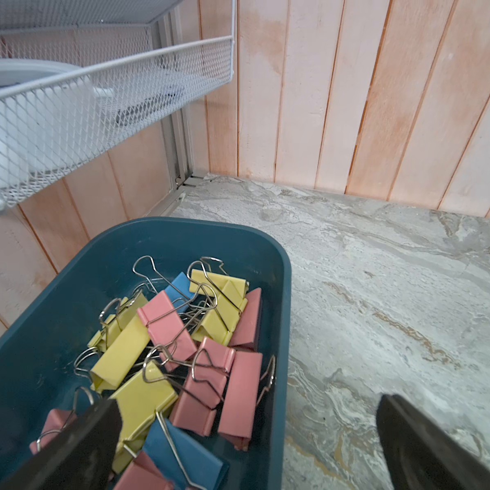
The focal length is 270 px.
- To get the binder clips out of the picture by the longest sideways route, do I slide it right or left?
= right
- Which direction, left or right, would a camera pan that heads toward the binder clips?
= left
